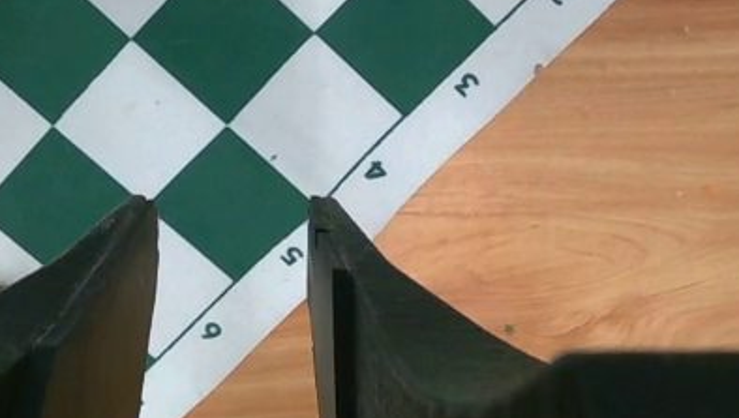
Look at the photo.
### Say whether the spot at <668, 225> sits closer to the lens than the spot at <409, 308> does. Reply YES or NO.
NO

### Measure the straight-line distance from the spot at <668, 225> to the spot at <738, 179>.
25 millimetres

### Please report the distance between the lens and the spot at <158, 79>.
229 millimetres

### camera to the spot at <192, 209> distance pls
245 millimetres

### Between the spot at <192, 209> and the spot at <409, 308>, how far is it?
161 millimetres

### Can you tell how far the spot at <94, 207> is from the camera?
241 millimetres

### depth from camera for the spot at <738, 179>
262 millimetres

